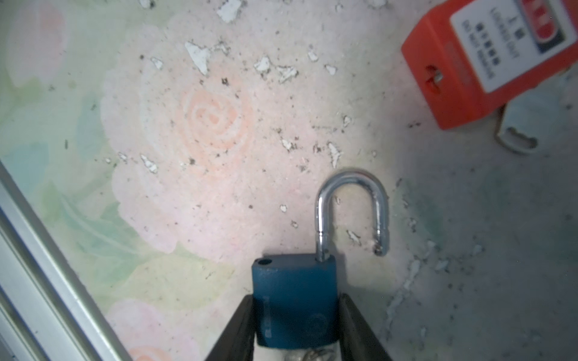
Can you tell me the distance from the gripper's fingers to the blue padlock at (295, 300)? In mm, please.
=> 10 mm in a straight line.
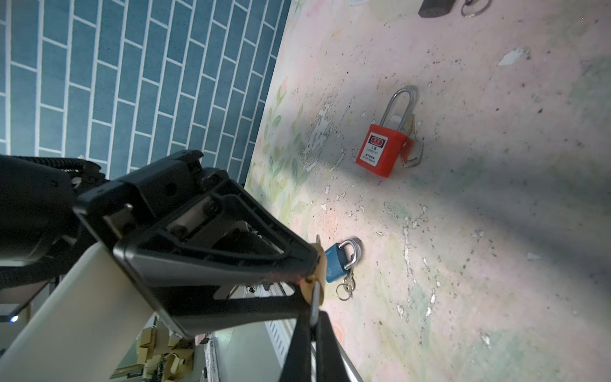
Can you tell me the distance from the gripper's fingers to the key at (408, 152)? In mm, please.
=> 189 mm in a straight line.
